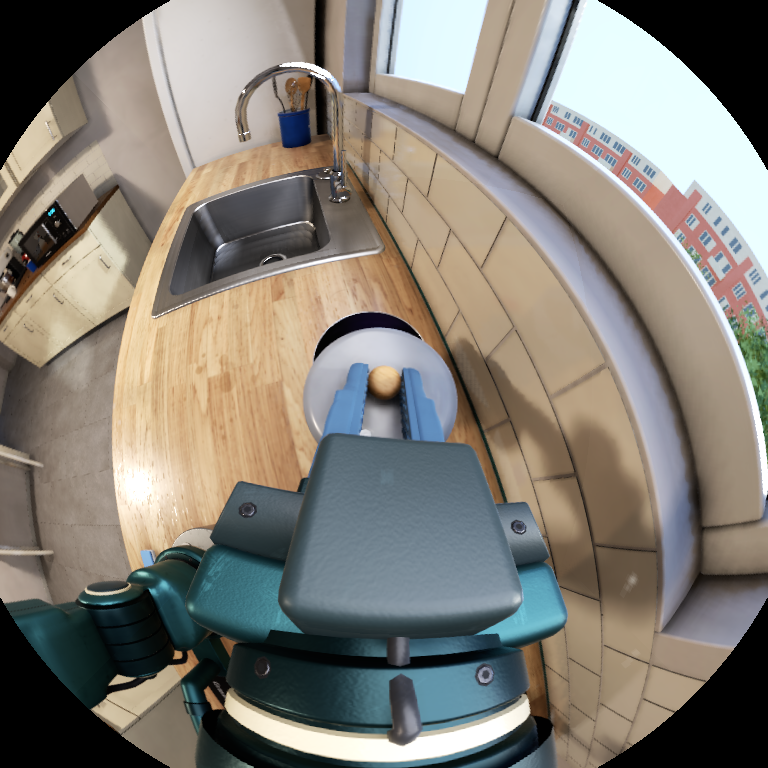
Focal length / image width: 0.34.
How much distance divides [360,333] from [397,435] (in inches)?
3.14

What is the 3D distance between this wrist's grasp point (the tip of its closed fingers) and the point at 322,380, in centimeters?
4.3

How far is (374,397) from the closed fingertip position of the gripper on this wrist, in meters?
0.01

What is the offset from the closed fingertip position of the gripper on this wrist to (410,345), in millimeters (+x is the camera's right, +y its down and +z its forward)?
(19, -24, 23)

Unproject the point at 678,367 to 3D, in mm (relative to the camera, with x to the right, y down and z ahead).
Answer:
(244, -14, 120)

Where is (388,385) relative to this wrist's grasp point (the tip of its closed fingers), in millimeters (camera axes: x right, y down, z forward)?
(2, 5, -13)

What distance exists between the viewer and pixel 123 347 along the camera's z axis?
1.164 ft

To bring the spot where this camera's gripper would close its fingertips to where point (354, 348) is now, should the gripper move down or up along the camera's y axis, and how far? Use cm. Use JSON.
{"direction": "up", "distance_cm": 2.1}

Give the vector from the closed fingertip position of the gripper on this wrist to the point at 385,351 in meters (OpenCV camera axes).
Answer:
(0.001, -0.019, 0.017)

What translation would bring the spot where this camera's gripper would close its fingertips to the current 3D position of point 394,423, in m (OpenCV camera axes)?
(0.006, 0.029, -0.002)

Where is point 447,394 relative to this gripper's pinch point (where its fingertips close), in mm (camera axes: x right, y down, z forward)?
(44, 11, 11)

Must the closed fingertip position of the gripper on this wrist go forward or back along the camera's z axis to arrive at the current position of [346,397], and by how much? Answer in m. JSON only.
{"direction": "back", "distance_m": 0.045}

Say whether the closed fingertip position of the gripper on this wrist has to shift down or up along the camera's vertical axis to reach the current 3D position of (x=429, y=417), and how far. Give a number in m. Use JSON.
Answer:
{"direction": "down", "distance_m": 0.019}

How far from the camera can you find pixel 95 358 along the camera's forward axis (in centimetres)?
123.2

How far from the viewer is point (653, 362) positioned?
0.14 m

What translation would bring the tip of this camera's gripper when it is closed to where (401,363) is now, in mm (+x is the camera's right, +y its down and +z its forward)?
(12, -10, 14)

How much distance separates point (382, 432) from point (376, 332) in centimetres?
7.5

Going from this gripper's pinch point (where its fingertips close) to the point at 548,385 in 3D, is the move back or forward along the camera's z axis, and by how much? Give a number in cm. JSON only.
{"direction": "forward", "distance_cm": 3.5}

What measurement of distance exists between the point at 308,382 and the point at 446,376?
0.10 meters

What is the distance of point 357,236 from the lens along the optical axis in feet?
1.57
